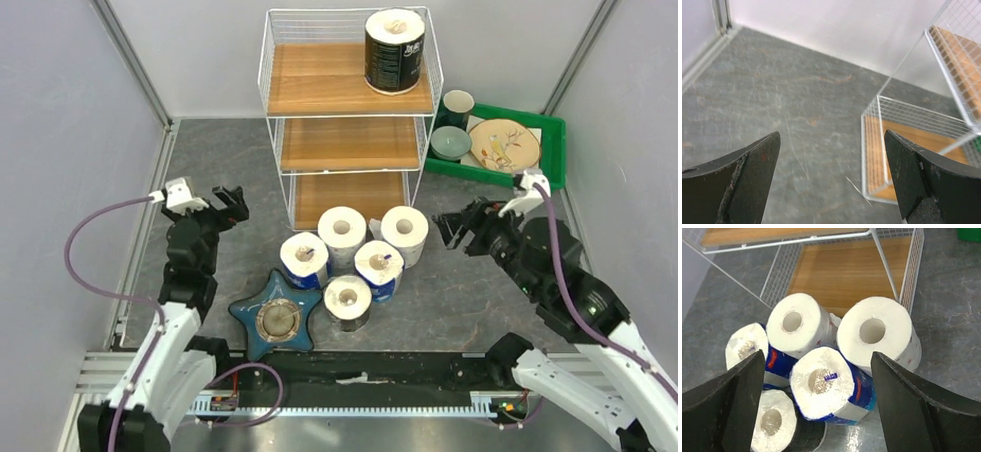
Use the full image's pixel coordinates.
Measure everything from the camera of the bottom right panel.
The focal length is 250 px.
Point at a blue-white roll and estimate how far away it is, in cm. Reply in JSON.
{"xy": [832, 386], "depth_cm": 35.1}
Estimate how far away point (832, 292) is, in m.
0.545
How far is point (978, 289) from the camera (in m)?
0.421
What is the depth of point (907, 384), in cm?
9.3
